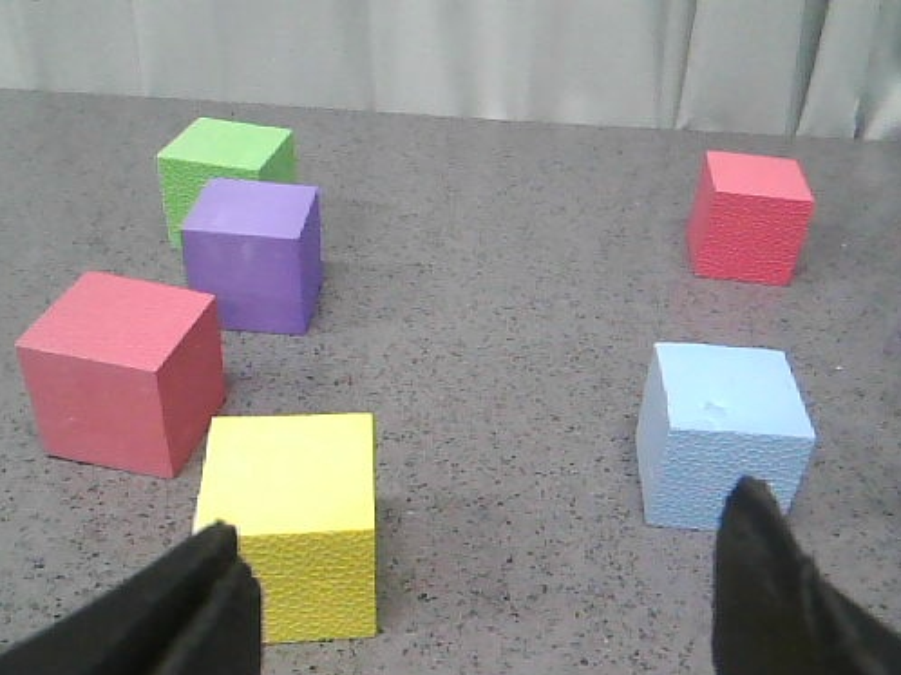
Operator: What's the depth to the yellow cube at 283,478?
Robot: Roughly 31.6 cm.
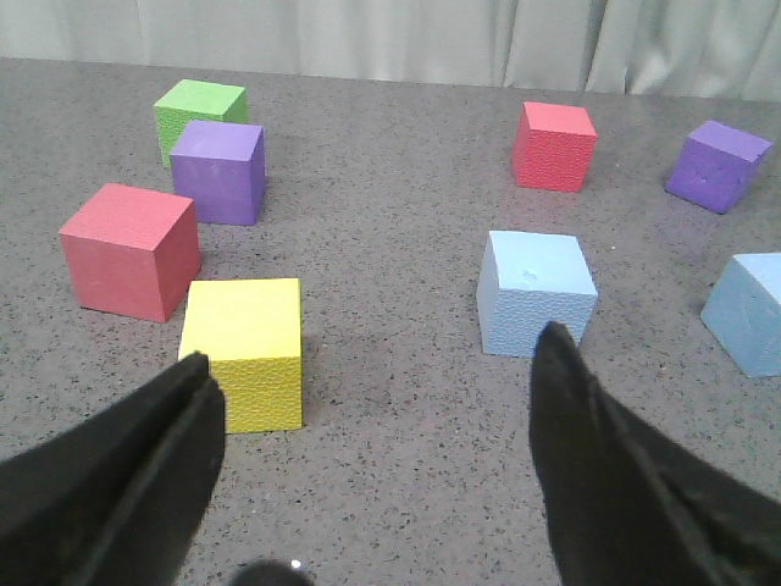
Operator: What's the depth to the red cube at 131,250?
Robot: Roughly 36.0 cm.
